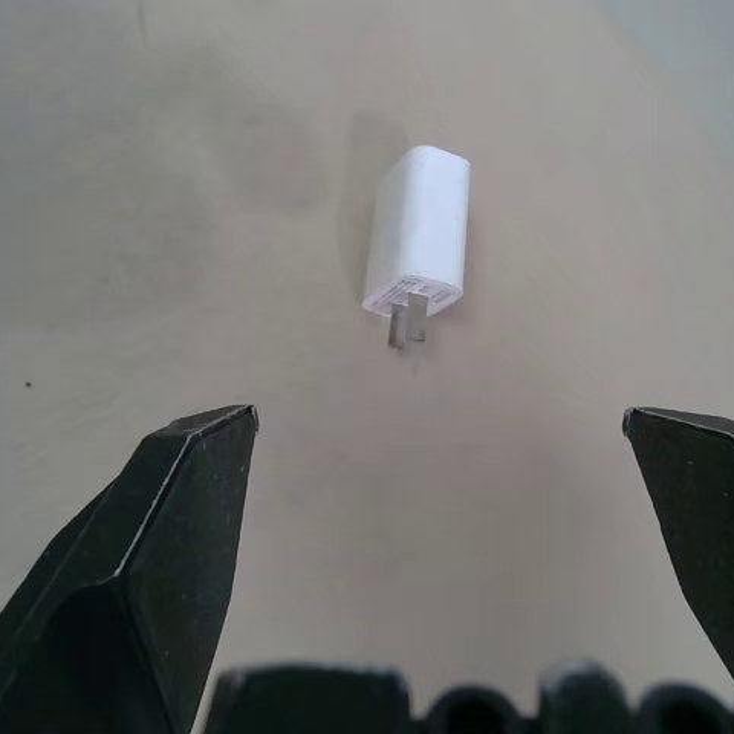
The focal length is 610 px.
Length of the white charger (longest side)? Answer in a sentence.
It's 2.5 inches long.
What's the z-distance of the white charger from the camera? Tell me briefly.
Approximately 7.4 inches.
